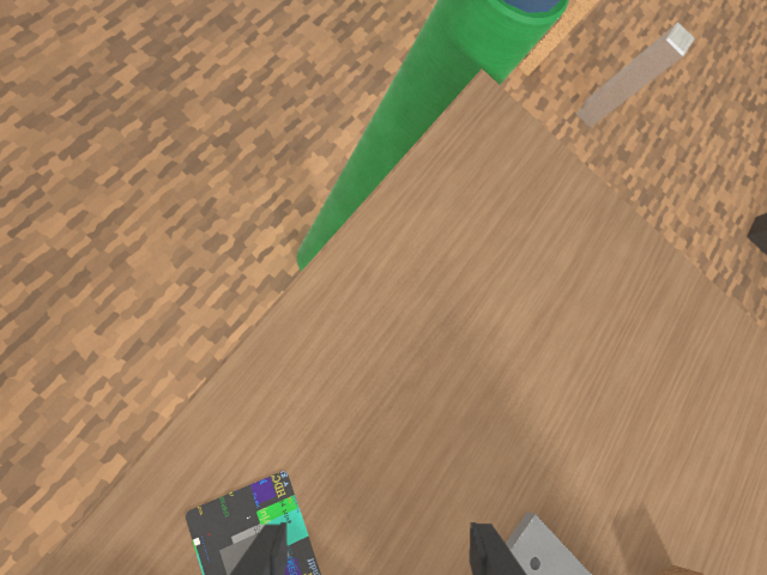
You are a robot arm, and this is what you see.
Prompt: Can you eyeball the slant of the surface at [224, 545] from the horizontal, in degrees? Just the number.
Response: 0

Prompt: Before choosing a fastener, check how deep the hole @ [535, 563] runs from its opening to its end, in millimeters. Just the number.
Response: 4

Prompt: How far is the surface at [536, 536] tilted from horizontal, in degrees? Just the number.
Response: 0

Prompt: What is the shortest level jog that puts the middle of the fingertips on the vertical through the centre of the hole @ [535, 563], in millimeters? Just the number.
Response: 146

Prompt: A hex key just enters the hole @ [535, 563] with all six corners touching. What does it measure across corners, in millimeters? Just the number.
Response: 7

